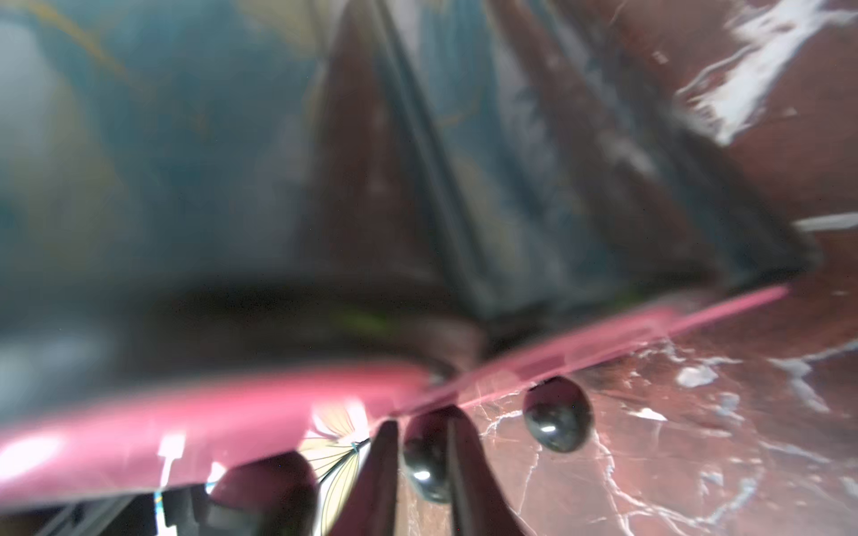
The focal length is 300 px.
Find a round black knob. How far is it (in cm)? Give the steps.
Location: (558, 412)
Endpoints: (529, 431), (588, 401)
Size in pixels = √((588 - 529)² + (431 - 401)²) = 66 px
Real size ≈ 2.8 cm
Depth = focal length × real size / size in pixels = 300 × 2.8 / 66 = 12.7 cm
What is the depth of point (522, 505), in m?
0.203
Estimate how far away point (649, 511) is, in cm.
13.5
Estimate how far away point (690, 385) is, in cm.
12.1
